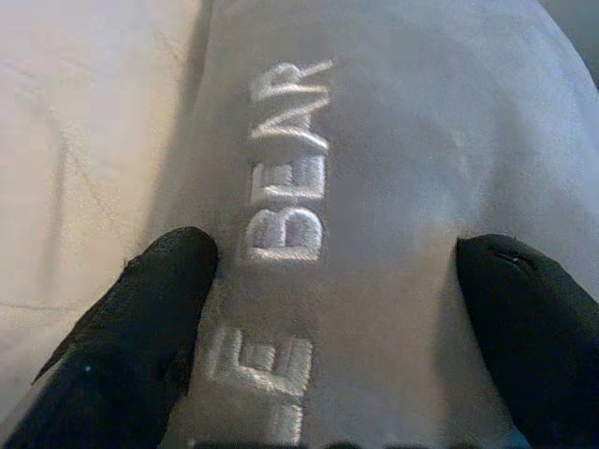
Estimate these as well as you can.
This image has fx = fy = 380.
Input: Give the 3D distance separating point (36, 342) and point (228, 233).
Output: 8.1 cm
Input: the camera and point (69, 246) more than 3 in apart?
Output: yes
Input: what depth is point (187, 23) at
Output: 23.5 cm
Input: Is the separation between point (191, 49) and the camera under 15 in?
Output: yes
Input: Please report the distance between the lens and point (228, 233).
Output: 10.0 cm
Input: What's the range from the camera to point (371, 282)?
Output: 8.8 cm
